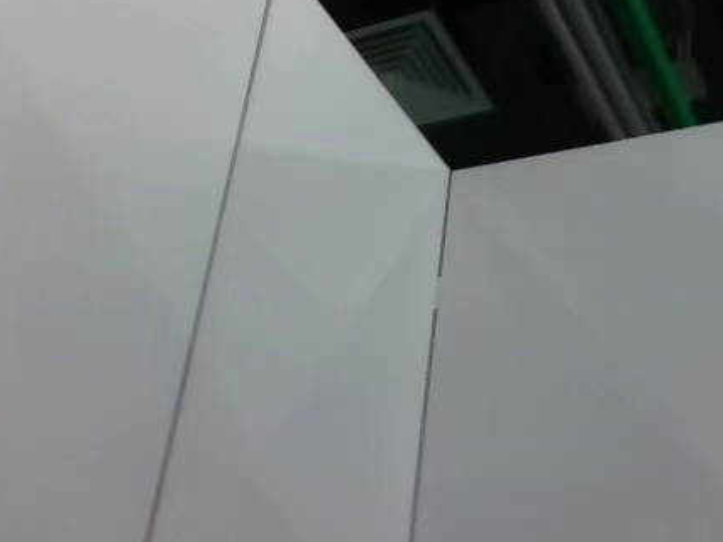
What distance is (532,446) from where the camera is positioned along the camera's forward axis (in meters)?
1.057

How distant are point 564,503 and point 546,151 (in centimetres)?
256.5

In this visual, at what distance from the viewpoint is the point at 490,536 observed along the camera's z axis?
1026 mm

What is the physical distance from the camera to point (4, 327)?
0.673m

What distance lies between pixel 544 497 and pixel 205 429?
14.90 inches

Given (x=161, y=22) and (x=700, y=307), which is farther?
(x=700, y=307)

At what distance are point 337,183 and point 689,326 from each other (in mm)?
385

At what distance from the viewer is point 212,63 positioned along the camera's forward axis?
907 millimetres

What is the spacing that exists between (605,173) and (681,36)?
80.22 inches

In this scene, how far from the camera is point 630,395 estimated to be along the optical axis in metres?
1.044

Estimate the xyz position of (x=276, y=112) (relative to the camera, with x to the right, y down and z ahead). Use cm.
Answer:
(-8.1, -15.1, 98.1)

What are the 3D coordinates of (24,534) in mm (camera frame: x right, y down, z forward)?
(-217, 170, 662)

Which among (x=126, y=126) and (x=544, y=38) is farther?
(x=544, y=38)

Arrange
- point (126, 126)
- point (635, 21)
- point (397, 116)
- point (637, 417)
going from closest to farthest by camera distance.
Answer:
1. point (126, 126)
2. point (637, 417)
3. point (397, 116)
4. point (635, 21)

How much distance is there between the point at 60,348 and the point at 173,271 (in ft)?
0.439

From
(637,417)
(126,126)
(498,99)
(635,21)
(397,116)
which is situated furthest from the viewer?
(498,99)

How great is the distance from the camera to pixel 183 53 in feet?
2.874

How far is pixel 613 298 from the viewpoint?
111.0 cm

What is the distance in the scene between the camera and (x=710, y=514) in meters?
0.954

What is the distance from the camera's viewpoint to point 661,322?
107.3cm

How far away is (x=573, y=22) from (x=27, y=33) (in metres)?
2.222

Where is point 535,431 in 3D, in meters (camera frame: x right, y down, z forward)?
(0.179, 0.165, 1.065)

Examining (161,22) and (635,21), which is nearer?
(161,22)
